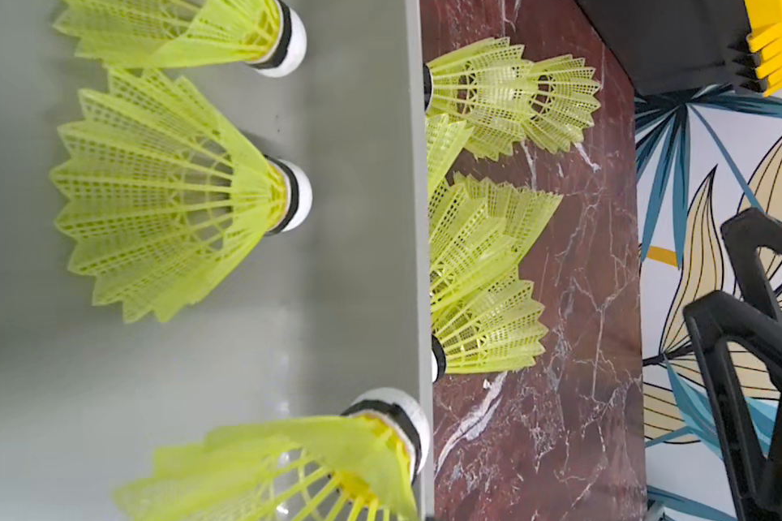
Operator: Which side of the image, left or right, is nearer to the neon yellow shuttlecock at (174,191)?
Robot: left
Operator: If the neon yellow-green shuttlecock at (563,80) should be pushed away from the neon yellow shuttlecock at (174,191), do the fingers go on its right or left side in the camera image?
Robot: left
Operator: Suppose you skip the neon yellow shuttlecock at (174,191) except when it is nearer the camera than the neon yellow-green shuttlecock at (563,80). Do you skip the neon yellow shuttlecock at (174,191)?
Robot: no
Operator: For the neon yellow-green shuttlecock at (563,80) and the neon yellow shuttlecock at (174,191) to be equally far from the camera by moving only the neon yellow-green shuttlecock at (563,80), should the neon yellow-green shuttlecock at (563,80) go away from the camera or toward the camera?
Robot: toward the camera
